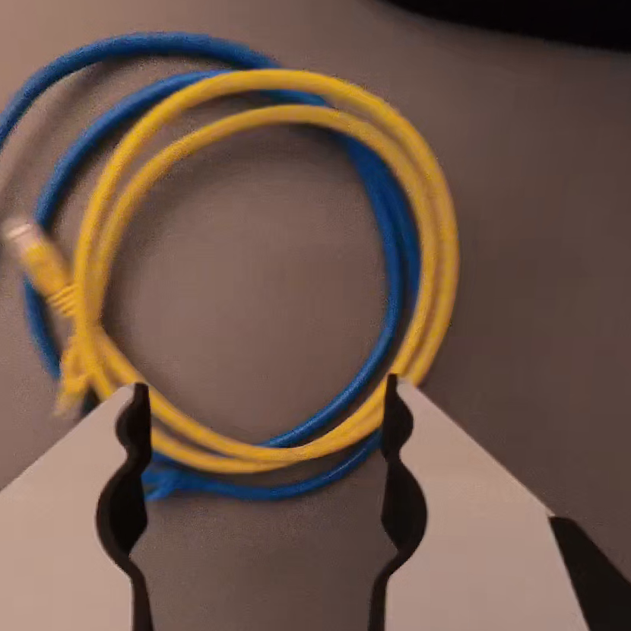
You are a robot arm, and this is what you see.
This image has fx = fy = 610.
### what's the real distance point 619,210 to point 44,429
Somewhere around 261 mm.

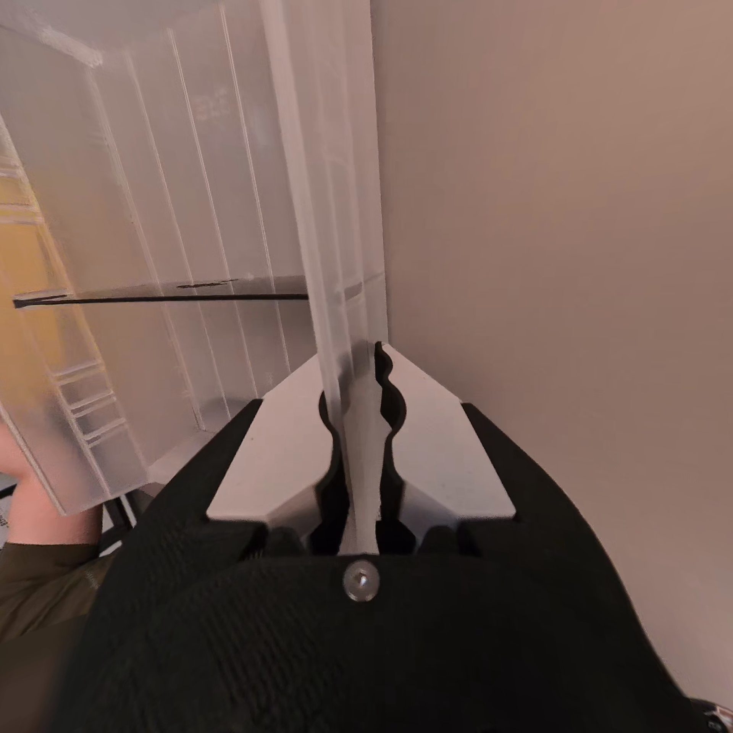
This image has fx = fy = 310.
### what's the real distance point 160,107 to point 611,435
Somewhere around 285 mm.

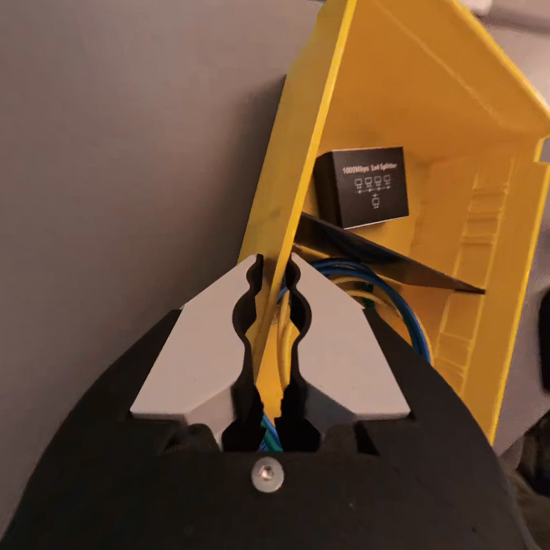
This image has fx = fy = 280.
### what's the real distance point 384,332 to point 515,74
Somewhere around 233 mm.

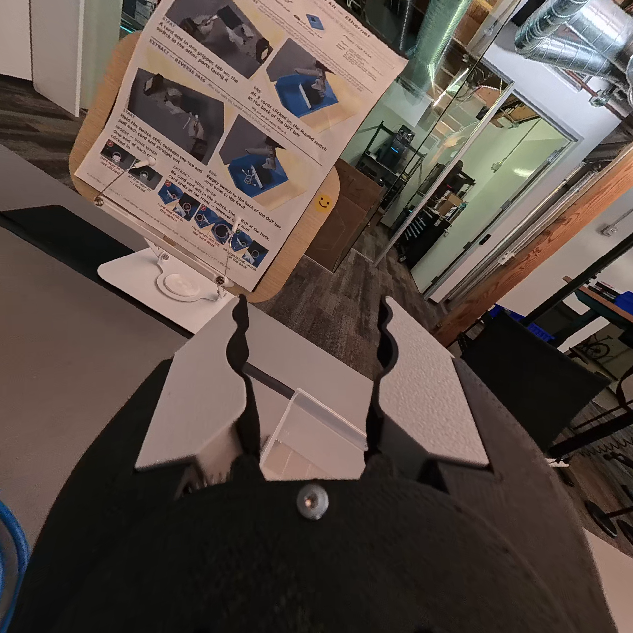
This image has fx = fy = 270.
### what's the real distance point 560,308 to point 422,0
Somewhere around 4407 mm.

